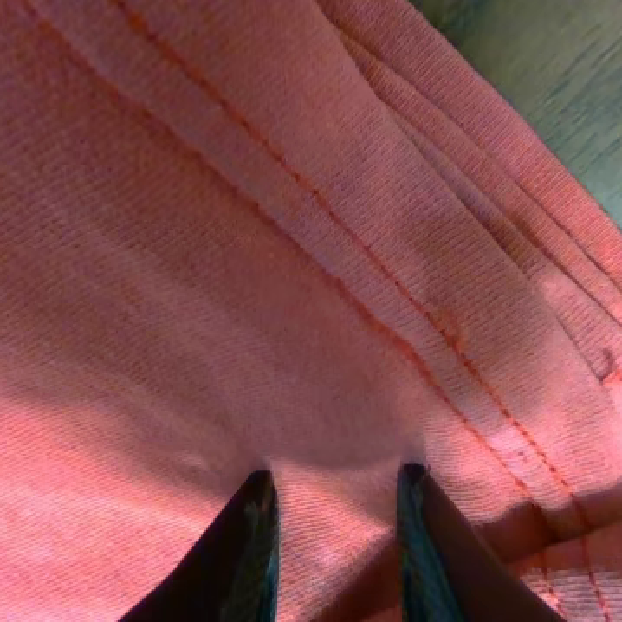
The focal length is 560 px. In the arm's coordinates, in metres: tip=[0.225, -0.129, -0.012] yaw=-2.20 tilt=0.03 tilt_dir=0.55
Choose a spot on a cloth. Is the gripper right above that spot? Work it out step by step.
Cloth: at (338, 517)
Going straight down, the gripper lands at: (333, 514)
Gap right in the image ≈ 0.000 m
Gap up in the image ≈ 0.000 m
Image right, in the arm's axes = (cos(yaw), sin(yaw)) = (cos(-2.20), sin(-2.20)) = (-0.589, -0.808)
Image up, in the arm's axes = (-sin(yaw), cos(yaw)) = (0.808, -0.589)
Move = gap right × image right + gap up × image up = 0.000 × (-0.589, -0.808) + 0.000 × (0.808, -0.589) = (0.000, 0.000) m
Target = tip + move = (0.225, -0.129) + (0.000, 0.000) = (0.225, -0.129) m
Distance to move = √(0.000² + 0.000²) = 0.000 m
Lined up (within 0.02 m)? 0.000 < 0.02, so yes
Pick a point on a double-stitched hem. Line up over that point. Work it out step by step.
Double-stitched hem: at (480, 373)
Going straight down, the gripper lands at: (333, 514)
Gap right in the image ≈ 0.020 m
Gap up in the image ≈ 0.031 m
Image right, in the arm's axes = (cos(yaw), sin(yaw)) = (cos(-2.20), sin(-2.20)) = (-0.589, -0.808)
Image up, in the arm's axes = (-sin(yaw), cos(yaw)) = (0.808, -0.589)
Move = gap right × image right + gap up × image up = 0.020 × (-0.589, -0.808) + 0.031 × (0.808, -0.589) = (0.013, -0.034) m
Target = tip + move = (0.225, -0.129) + (0.013, -0.034) = (0.238, -0.163) m
Distance to move = √(0.013² + (-0.034)²) = 0.036 m
Lined up already (within 0.02 m)? 0.036 ≥ 0.02, so no
